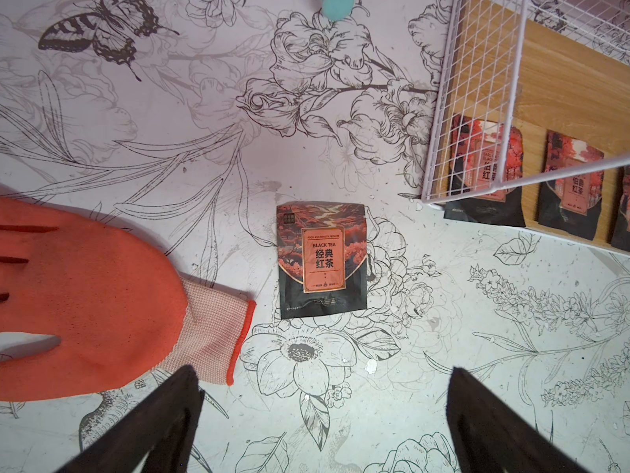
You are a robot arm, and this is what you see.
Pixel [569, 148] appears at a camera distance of 10 inches.
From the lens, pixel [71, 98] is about 8 inches away.
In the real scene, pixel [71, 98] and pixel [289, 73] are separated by 6 inches, point to point.
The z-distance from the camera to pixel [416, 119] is 10 inches.
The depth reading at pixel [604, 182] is 10 inches.
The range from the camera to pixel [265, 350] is 9 inches.
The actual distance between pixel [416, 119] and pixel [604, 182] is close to 8 inches.
